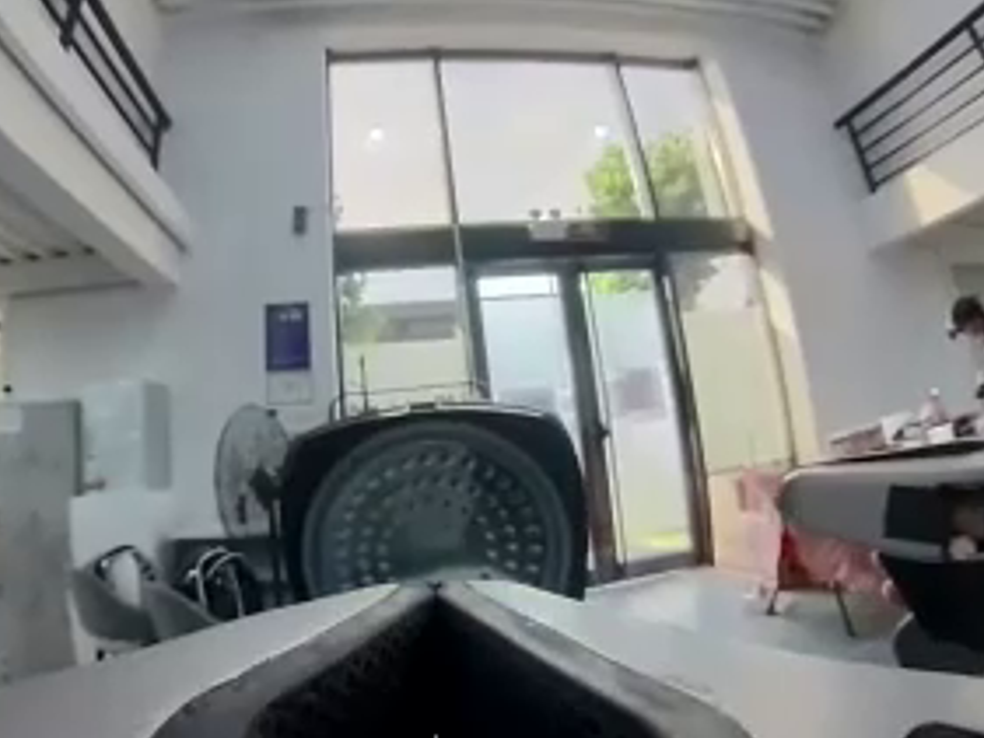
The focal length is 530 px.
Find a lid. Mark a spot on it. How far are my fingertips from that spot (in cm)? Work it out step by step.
Where the fingertips would meet: at (462, 571), depth ≈ 11.0 cm
Lid: at (425, 501), depth ≈ 43.4 cm
Forward = object depth − fingertip depth = 43.4 − 11.0 = 32.4 cm
Right of the fingertips ≈ -0.8 cm
Down from the fingertips ≈ 9.4 cm
Distance = √(forward² + right² + down²) = √(32.4² + (-0.8)² + 9.4²) = 33.7 cm
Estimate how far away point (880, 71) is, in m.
3.691
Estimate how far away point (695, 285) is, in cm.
404.1
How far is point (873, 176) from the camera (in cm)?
403.2
